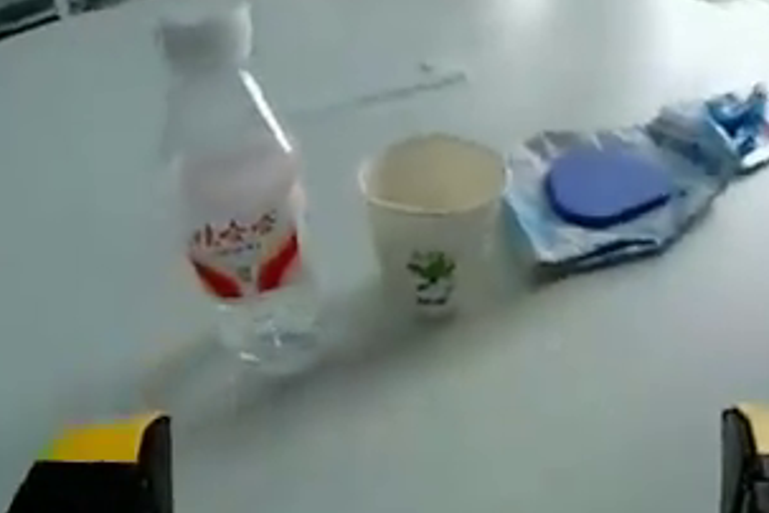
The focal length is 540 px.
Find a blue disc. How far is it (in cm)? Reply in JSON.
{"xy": [600, 189], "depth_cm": 36.8}
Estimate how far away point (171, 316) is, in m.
0.281
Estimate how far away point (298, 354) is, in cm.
25.9
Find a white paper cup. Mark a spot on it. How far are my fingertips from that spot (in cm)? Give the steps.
Where the fingertips would meet: pixel (421, 400), depth ≈ 12.4 cm
White paper cup: pixel (432, 189), depth ≈ 28.8 cm
Forward = object depth − fingertip depth = 28.8 − 12.4 = 16.4 cm
Right of the fingertips ≈ 0.3 cm
Down from the fingertips ≈ -5.2 cm
Total distance = √(forward² + right² + down²) = √(16.4² + 0.3² + (-5.2)²) = 17.2 cm
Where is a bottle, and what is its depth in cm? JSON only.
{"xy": [234, 161], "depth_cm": 18.3}
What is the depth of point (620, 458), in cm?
22.0
